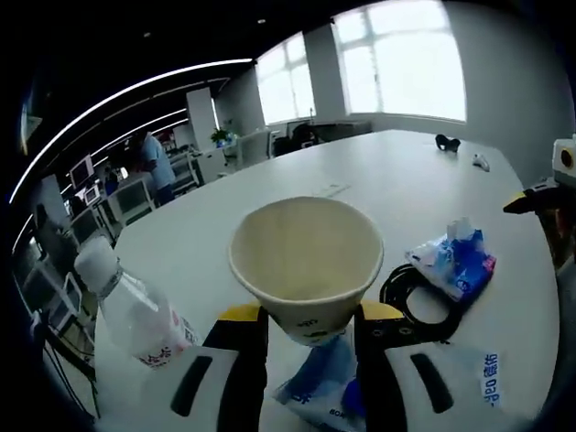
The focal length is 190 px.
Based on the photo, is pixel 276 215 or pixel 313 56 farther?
pixel 313 56

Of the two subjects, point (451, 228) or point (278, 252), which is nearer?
point (278, 252)

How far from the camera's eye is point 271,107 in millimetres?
3804

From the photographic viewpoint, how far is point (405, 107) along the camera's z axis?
1805mm

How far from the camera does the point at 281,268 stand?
0.379 ft

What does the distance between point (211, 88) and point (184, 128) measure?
1.492m

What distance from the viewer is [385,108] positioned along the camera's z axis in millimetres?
2035

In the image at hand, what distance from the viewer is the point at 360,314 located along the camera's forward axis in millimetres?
82

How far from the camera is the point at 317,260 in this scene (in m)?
0.117

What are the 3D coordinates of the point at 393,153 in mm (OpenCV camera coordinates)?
(477, -294, 764)

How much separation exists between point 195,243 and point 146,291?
1.083ft

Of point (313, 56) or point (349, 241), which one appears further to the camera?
point (313, 56)

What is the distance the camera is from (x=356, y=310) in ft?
0.284

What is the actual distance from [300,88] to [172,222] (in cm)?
343.7

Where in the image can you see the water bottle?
(130, 312)

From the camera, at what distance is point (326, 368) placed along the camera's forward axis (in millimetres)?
131

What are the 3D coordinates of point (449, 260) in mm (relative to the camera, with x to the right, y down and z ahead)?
(167, 46, 147)

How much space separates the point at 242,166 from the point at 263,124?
3.055 m
